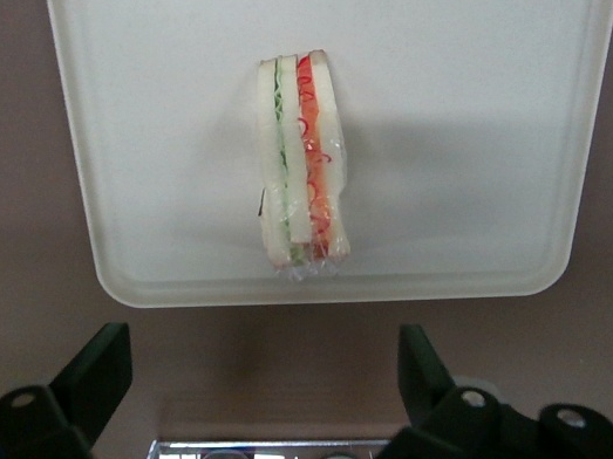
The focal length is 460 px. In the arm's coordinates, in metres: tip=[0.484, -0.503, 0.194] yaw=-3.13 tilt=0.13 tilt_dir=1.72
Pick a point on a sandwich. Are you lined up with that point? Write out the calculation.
Sandwich: pixel (301, 169)
Spot straight below the gripper: (277, 207)
Offset right in the picture ≈ 0.015 m
Offset up in the picture ≈ 0.024 m
Picture right, in the arm's axes = (cos(yaw), sin(yaw)) = (cos(-3.13), sin(-3.13)) = (-1.000, -0.012)
Picture up, in the arm's axes = (-sin(yaw), cos(yaw)) = (0.012, -1.000)
Move = offset right × picture right + offset up × picture up = 0.015 × (-1.000, -0.012) + 0.024 × (0.012, -1.000) = (-0.015, -0.024) m
New position = tip + move = (0.484, -0.503) + (-0.015, -0.024) = (0.469, -0.527) m
Length of the move = √((-0.015)² + (-0.024)²) = 0.028 m
Lined up (within 0.02 m)? 0.028 ≥ 0.02, so no
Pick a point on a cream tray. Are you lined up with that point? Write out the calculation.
Cream tray: pixel (451, 74)
Spot straight below the gripper: (277, 207)
Offset right in the picture ≈ 0.124 m
Offset up in the picture ≈ 0.079 m
Picture right, in the arm's axes = (cos(yaw), sin(yaw)) = (cos(-3.13), sin(-3.13)) = (-1.000, -0.012)
Picture up, in the arm's axes = (-sin(yaw), cos(yaw)) = (0.012, -1.000)
Move = offset right × picture right + offset up × picture up = 0.124 × (-1.000, -0.012) + 0.079 × (0.012, -1.000) = (-0.123, -0.080) m
New position = tip + move = (0.484, -0.503) + (-0.123, -0.080) = (0.361, -0.583) m
Length of the move = √((-0.123)² + (-0.080)²) = 0.147 m
Lined up (within 0.02 m)? 0.147 ≥ 0.02, so no
